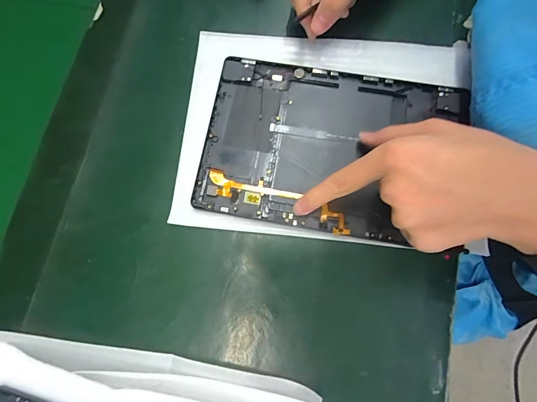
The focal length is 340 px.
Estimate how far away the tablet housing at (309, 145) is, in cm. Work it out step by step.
Opposite edges: (221, 78), (468, 120)
Physical span ≈ 23.1 cm
Apparent span = sqrt((468 - 221)^2 + (120 - 78)^2) = 251 px
Distance = focal length * physical span / apparent span = 340 * 23.1 / 251 = 31.3 cm
